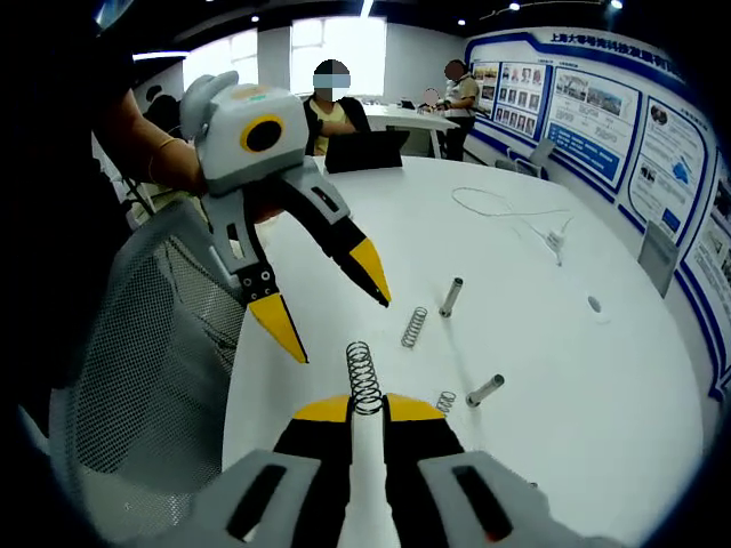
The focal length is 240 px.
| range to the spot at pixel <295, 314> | 28.6 cm |
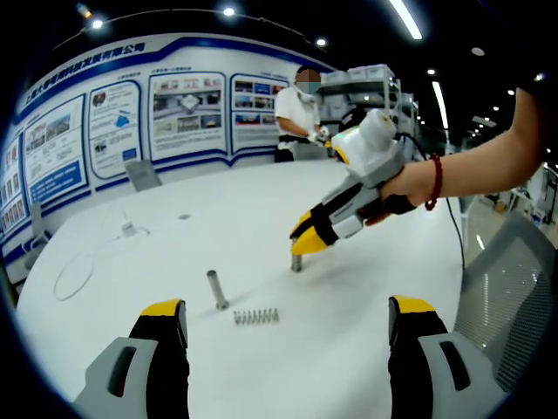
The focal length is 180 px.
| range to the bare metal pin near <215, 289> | 19.0 cm |
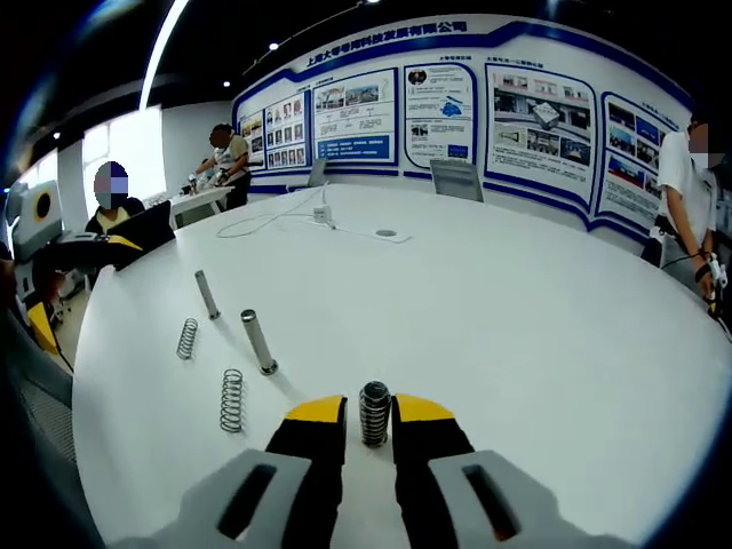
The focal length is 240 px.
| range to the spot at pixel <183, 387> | 14.8 cm |
